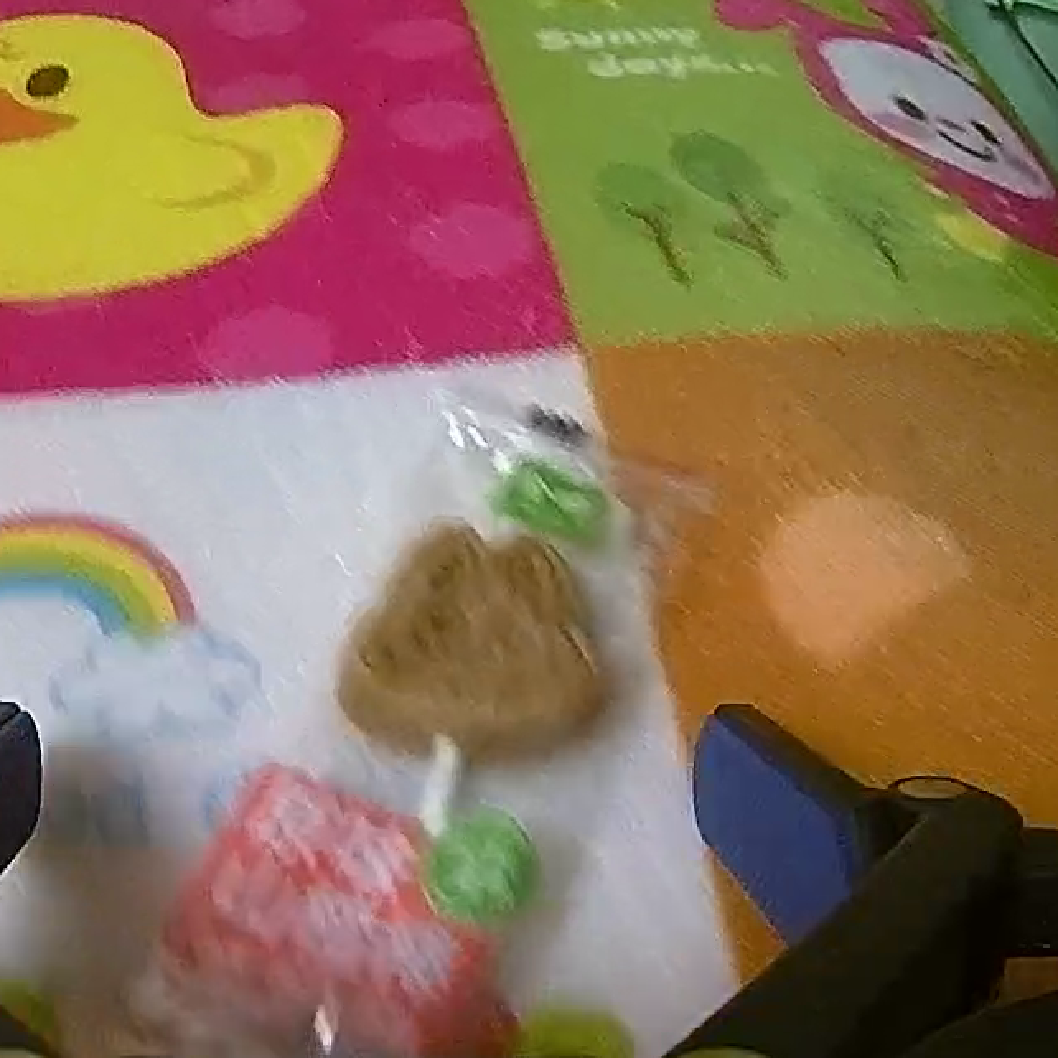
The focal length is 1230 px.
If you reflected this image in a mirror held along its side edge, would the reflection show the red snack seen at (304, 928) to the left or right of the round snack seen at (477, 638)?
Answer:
right
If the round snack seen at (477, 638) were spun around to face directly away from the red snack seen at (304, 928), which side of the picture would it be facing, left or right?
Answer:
right
